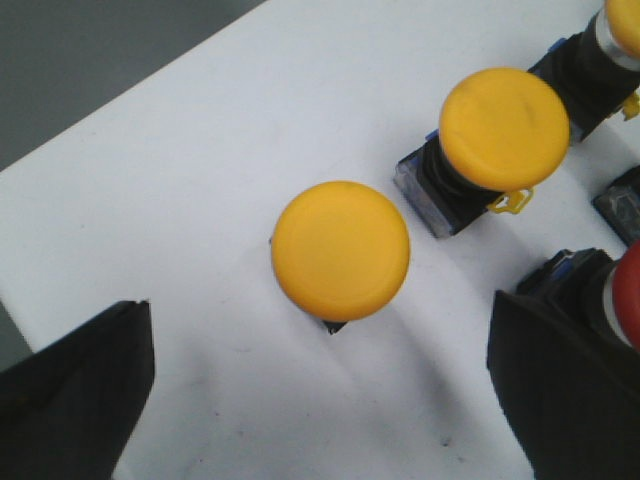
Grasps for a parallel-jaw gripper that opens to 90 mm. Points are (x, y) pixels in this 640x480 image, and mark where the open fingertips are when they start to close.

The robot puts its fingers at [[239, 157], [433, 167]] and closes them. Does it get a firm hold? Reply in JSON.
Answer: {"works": false, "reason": "slips"}

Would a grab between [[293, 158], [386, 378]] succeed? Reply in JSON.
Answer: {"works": true}

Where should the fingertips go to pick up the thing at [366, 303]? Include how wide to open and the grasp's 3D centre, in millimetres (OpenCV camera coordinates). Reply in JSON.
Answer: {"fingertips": [[252, 220], [418, 305]], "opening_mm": 60, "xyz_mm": [4, 14, 159]}

